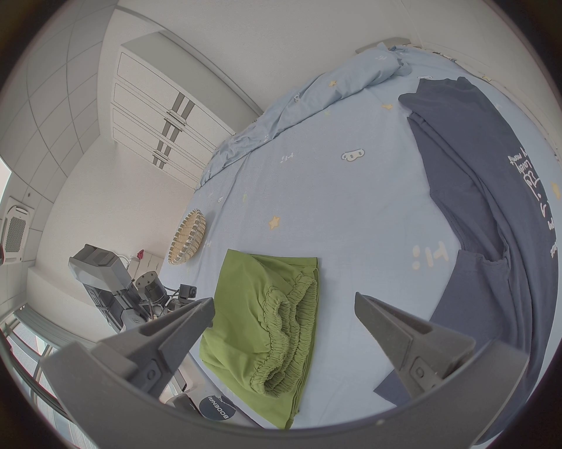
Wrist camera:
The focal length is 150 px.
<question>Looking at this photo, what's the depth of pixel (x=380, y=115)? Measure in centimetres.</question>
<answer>About 29.0 cm from the camera.</answer>
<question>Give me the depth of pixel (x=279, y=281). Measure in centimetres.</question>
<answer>Pixel (x=279, y=281) sits about 23.8 cm away.</answer>
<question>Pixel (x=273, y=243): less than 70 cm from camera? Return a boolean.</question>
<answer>True</answer>
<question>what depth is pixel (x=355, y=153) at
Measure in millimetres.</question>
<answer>296 mm from the camera.</answer>
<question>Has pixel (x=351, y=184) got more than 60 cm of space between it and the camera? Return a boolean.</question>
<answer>False</answer>
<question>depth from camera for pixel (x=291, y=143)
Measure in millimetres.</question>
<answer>It's roughly 498 mm from the lens.</answer>
